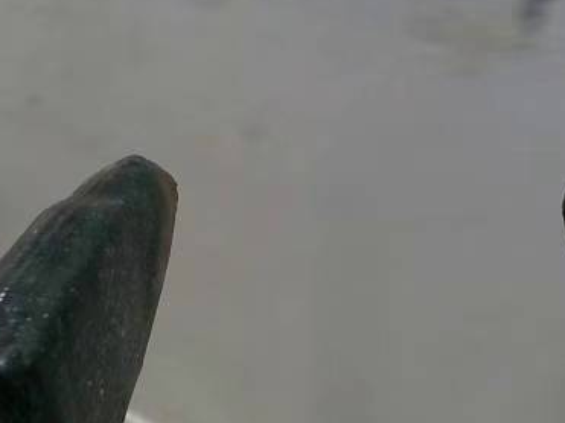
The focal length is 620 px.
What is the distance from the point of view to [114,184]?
0.09m

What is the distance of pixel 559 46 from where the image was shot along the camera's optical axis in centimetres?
47.2

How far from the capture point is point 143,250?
0.282 ft

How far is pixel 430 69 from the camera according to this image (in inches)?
21.47

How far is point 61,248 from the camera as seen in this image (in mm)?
71

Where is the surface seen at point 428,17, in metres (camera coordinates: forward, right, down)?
(0.528, 0.130, -0.173)

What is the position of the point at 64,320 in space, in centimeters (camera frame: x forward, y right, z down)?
(6.5, -2.2, 1.1)

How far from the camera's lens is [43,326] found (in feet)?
0.21

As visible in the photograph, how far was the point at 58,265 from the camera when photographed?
69 mm

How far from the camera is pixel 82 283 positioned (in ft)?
0.23

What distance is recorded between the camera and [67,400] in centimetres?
6.7

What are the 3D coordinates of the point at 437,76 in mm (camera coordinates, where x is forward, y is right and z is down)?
(544, 141, -123)
